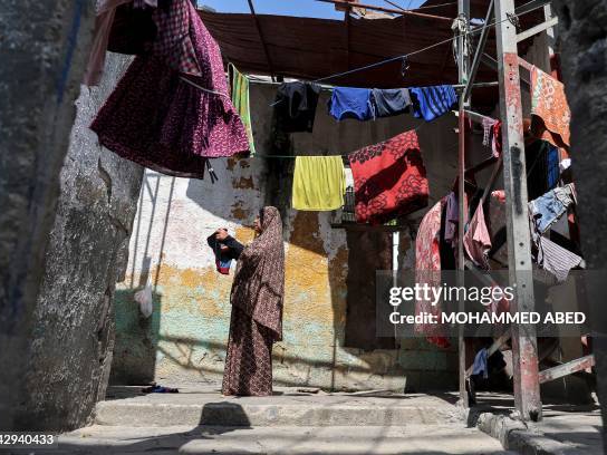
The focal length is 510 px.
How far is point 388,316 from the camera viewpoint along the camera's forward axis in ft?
23.1

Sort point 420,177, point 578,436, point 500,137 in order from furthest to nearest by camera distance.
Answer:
point 420,177 → point 500,137 → point 578,436

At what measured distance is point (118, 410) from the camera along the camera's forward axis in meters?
4.07

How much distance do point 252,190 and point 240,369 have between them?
117 inches

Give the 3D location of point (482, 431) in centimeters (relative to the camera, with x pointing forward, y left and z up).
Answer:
(383, -135, -154)

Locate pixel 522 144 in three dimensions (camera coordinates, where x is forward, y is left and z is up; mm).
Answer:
(3998, -1731, 657)

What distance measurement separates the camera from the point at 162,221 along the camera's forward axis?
716 centimetres

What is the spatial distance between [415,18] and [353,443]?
467cm

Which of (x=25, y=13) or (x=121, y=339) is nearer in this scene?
(x=25, y=13)

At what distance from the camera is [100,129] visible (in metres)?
3.39

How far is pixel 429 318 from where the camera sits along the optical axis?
5.19 metres

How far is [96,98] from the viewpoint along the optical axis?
359cm

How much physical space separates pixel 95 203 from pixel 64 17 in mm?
2555

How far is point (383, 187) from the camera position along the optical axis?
6222 mm

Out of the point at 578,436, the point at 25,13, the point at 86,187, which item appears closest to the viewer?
the point at 25,13

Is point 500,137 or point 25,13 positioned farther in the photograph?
point 500,137

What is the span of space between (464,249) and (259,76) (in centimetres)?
427

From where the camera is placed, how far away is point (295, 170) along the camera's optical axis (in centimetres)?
668

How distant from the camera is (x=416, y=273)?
217 inches

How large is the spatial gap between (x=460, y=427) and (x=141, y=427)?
2.54 m

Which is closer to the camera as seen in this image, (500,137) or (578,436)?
(578,436)

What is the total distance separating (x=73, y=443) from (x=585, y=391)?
179 inches

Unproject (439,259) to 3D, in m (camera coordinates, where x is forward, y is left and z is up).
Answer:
(5.24, -1.40, -0.33)
